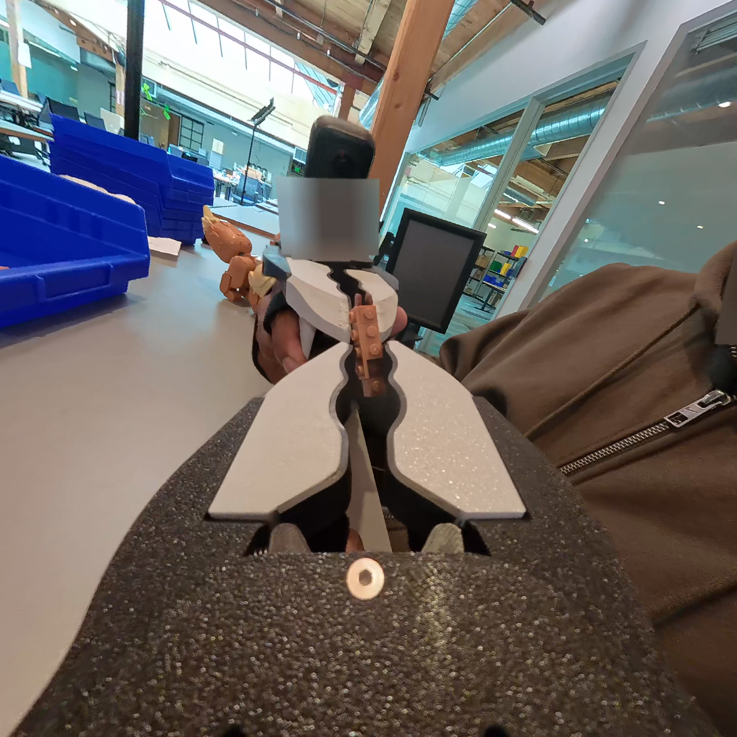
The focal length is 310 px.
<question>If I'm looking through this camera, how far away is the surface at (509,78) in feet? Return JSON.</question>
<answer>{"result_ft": 9.6}</answer>
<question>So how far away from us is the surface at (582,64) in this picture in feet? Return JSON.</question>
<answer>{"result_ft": 6.9}</answer>
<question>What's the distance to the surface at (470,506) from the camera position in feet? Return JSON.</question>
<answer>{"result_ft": 0.2}</answer>
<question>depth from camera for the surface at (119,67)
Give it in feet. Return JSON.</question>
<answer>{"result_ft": 15.5}</answer>
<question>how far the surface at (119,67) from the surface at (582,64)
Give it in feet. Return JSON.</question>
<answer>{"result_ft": 20.9}</answer>
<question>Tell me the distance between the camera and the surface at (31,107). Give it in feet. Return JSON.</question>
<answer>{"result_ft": 13.2}</answer>
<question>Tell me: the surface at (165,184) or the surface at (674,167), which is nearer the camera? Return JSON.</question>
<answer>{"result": "surface at (165,184)"}</answer>
